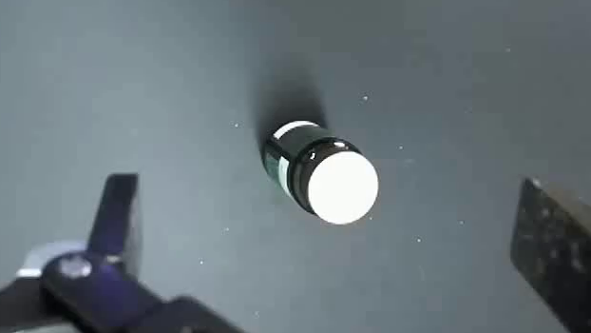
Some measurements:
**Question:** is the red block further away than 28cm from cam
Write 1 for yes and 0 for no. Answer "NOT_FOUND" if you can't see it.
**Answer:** NOT_FOUND

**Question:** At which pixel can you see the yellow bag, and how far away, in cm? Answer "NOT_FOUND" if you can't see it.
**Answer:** NOT_FOUND

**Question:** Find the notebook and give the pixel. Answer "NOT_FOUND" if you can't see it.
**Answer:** NOT_FOUND

